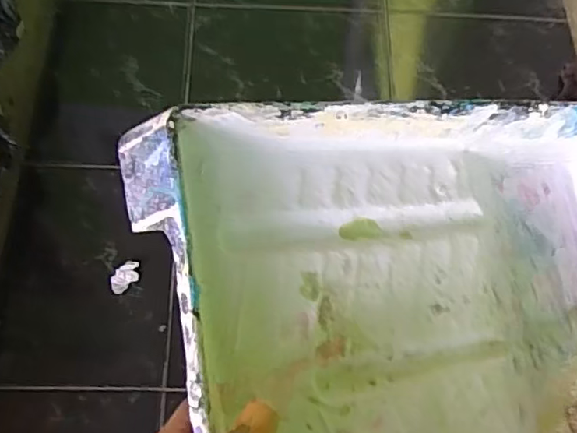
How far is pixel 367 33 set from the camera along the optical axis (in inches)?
35.74

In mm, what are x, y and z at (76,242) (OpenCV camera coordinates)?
(-263, 36, 713)

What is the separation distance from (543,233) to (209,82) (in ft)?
1.803

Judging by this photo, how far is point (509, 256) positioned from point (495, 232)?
0.81 inches

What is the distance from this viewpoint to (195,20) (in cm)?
90.0

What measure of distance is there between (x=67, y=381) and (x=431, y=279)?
498mm

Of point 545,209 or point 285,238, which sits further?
point 545,209

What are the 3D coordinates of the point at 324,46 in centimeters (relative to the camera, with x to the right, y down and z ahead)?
(5.5, -24.9, 89.3)

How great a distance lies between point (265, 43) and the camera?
884 millimetres

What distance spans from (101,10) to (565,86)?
0.702 m

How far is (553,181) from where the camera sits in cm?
43.7

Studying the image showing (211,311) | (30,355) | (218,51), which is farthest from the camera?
(218,51)

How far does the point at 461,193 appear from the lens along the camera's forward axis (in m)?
0.370

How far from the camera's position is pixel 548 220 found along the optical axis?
1.394ft

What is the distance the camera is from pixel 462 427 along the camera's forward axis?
0.326 metres

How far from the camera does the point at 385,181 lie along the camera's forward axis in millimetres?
351

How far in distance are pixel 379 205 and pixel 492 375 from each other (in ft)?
0.424

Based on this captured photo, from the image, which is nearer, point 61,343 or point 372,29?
point 61,343

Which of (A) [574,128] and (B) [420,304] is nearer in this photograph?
(B) [420,304]

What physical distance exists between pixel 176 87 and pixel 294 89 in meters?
0.169

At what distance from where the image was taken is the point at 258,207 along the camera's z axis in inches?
12.28

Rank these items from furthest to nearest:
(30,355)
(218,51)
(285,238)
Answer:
1. (218,51)
2. (30,355)
3. (285,238)

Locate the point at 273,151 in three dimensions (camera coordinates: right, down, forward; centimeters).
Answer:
(-0.8, -3.3, 31.6)
